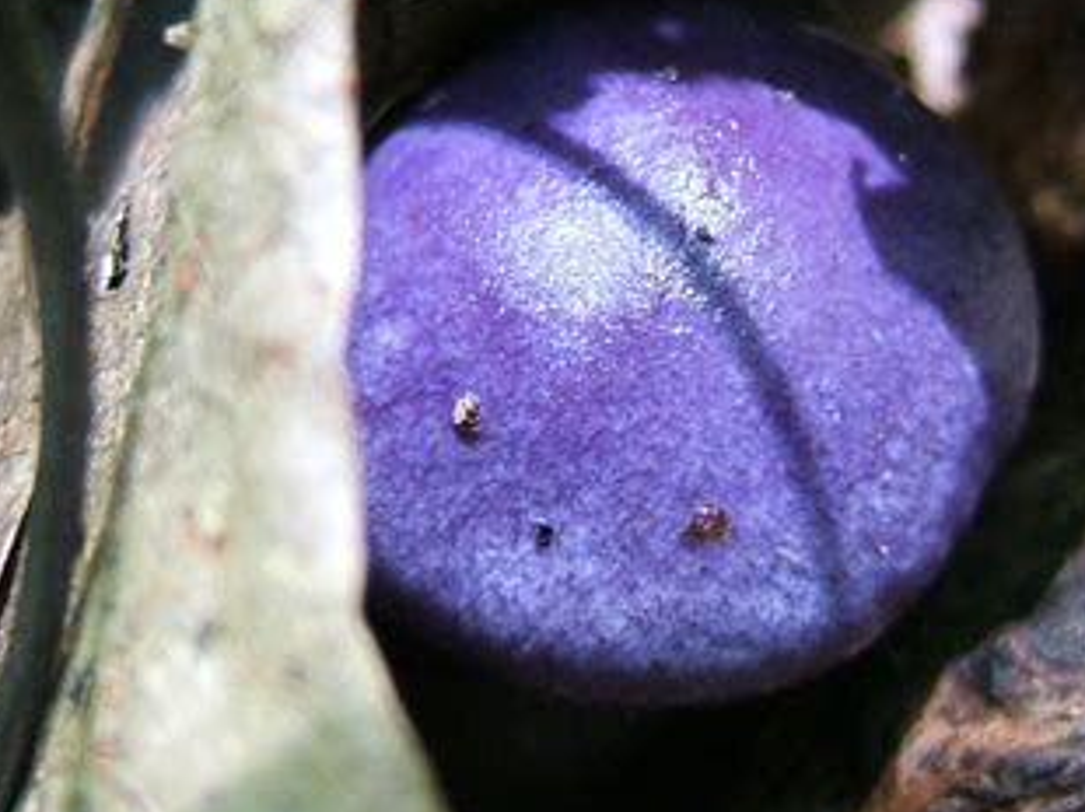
- What width must the gripper clear to close on the purple mushroom seen at (680, 351)? A rough figure will do.
- 3 centimetres
